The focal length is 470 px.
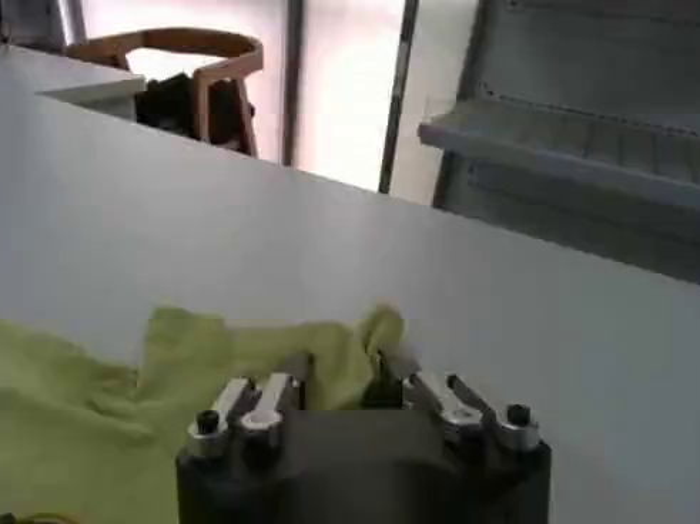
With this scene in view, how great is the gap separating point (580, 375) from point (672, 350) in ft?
0.175

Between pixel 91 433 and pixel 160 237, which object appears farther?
pixel 160 237

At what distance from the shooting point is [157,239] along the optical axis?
246mm

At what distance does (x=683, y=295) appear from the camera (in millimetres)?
254

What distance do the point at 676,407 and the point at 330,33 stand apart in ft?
5.327

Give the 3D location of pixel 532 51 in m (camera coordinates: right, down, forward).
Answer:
(0.344, -0.397, 0.905)

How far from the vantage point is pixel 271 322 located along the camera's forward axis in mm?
204

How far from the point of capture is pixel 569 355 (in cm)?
20.7

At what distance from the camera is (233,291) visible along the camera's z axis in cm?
21.8

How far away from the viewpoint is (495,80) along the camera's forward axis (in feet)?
2.997

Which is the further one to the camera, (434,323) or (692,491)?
(434,323)

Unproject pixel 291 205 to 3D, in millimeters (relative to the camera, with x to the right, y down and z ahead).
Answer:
(-36, -34, 288)

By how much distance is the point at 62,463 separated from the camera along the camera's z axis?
0.145 m

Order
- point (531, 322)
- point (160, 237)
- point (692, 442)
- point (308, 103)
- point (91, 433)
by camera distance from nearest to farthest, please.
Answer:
1. point (91, 433)
2. point (692, 442)
3. point (531, 322)
4. point (160, 237)
5. point (308, 103)

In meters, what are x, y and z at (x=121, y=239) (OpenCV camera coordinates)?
(-0.120, -0.012, 0.244)

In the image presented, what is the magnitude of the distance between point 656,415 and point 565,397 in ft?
0.113

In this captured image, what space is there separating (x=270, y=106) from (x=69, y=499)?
1.777m

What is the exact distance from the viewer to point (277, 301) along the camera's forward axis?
0.708 ft

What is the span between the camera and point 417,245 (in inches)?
10.46

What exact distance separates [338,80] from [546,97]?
0.916m

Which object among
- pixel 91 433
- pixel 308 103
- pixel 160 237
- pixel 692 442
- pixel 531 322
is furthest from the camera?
pixel 308 103

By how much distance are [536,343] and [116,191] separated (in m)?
0.253

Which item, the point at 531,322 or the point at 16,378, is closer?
the point at 16,378
